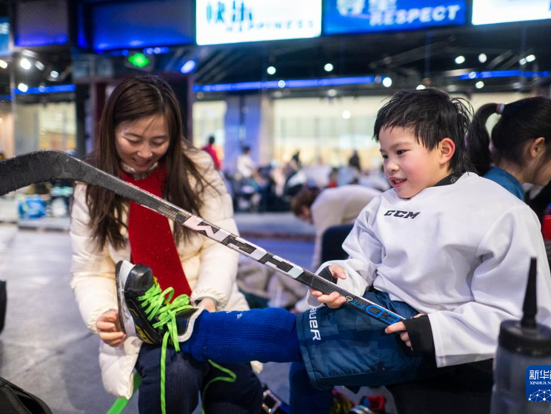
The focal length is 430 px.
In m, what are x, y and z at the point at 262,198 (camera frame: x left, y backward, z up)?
(0.27, -8.39, 0.17)

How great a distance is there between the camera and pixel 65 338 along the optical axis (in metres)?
2.22

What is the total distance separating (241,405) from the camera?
3.95 ft

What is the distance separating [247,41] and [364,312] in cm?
320

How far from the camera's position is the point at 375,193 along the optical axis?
8.81 ft

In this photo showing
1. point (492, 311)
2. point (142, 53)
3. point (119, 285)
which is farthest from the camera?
point (142, 53)

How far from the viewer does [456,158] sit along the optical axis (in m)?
1.12

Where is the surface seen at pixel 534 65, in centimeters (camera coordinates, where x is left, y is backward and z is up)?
(-293, -495, 160)

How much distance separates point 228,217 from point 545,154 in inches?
38.7

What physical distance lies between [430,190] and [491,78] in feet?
16.6

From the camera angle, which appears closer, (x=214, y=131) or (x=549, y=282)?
(x=549, y=282)

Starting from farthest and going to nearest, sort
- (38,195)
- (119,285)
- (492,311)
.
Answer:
(38,195) → (119,285) → (492,311)

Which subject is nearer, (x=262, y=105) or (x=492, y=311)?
(x=492, y=311)

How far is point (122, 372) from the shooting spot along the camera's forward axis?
3.88 ft

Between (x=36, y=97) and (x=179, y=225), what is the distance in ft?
17.8

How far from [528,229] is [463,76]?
5.70 meters

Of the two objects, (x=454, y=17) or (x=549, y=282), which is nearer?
(x=549, y=282)

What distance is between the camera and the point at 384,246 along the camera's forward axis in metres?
1.10

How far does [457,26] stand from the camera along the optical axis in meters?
3.38

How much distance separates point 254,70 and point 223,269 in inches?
294

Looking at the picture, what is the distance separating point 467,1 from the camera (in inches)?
131

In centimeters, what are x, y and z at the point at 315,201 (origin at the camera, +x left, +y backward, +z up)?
(-26, -278, 3)

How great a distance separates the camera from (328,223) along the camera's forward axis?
8.60ft
